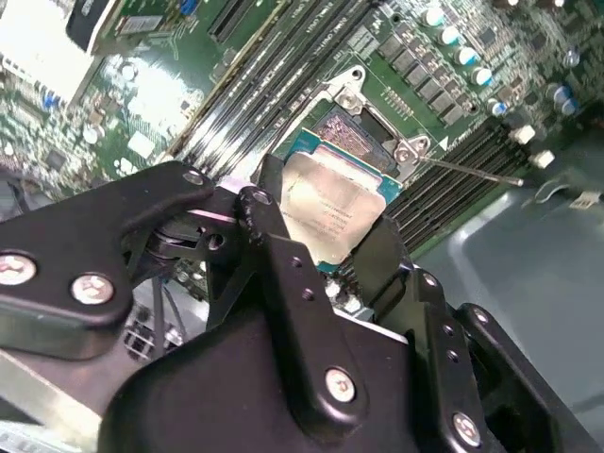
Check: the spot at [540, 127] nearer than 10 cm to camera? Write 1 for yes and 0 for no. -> 0
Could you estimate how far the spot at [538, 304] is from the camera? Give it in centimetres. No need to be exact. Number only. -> 18
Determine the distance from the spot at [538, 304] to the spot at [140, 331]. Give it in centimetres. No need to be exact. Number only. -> 28
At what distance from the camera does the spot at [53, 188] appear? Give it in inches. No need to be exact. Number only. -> 10
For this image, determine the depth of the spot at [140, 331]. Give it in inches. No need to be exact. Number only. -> 12
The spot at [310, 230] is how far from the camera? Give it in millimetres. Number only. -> 156
